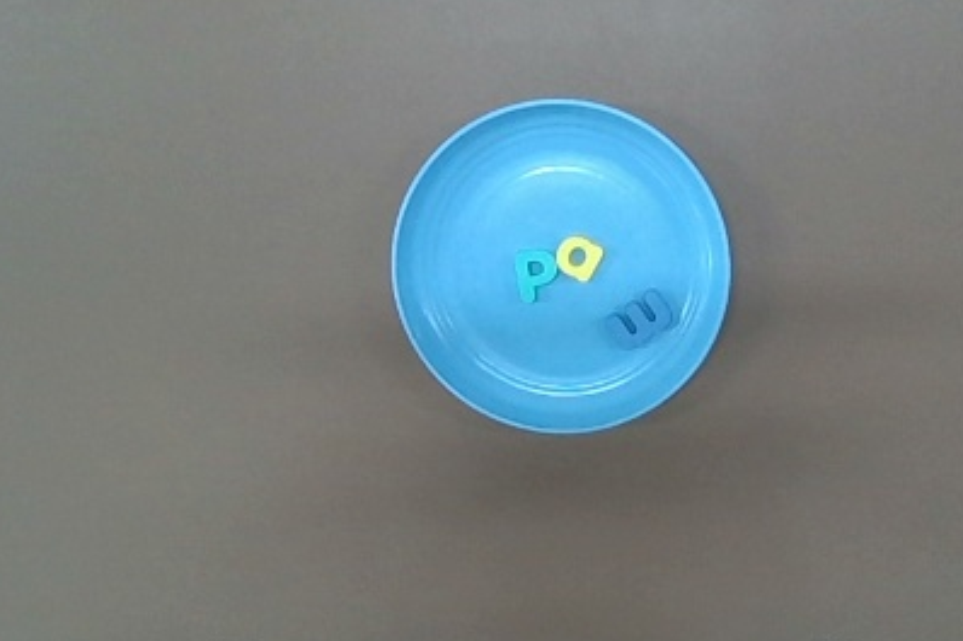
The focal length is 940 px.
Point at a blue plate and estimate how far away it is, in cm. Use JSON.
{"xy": [562, 264], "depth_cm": 56.1}
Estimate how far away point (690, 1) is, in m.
0.536
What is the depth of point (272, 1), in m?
0.543
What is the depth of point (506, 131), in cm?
54.2
